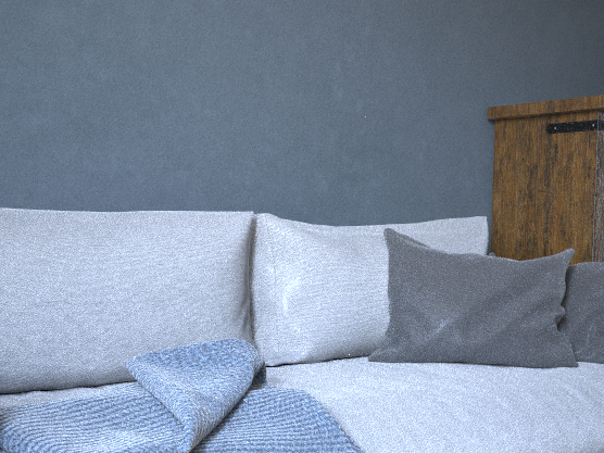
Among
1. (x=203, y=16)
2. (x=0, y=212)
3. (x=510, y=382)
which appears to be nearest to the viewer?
(x=0, y=212)

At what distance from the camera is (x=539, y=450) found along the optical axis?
1.97 meters

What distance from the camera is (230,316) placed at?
2187 millimetres

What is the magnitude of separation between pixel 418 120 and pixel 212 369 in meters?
1.57

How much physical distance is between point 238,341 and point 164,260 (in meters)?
0.32

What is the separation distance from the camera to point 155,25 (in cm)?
250

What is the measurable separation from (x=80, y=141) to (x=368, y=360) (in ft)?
2.91

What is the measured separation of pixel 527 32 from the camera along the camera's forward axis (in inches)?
137

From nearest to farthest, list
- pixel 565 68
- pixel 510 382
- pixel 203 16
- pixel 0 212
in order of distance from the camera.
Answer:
pixel 0 212, pixel 510 382, pixel 203 16, pixel 565 68

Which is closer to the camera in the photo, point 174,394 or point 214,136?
point 174,394

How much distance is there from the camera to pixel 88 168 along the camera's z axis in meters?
2.38

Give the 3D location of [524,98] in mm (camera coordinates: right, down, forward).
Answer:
(788, -452, 3469)

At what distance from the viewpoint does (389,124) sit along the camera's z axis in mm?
3038

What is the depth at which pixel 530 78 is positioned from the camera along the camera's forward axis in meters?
3.49

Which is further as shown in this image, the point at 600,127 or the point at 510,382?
the point at 600,127

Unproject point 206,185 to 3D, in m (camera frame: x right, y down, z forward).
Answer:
(-0.25, -0.11, 2.60)

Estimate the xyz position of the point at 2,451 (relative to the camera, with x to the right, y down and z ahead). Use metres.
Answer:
(-0.45, 0.34, 1.41)

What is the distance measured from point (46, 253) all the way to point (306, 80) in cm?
115

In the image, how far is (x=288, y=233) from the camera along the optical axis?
7.73 feet

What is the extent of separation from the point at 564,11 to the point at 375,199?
3.87 feet

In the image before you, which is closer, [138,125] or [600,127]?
[138,125]

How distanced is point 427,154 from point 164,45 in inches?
40.1

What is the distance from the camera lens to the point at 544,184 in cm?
317
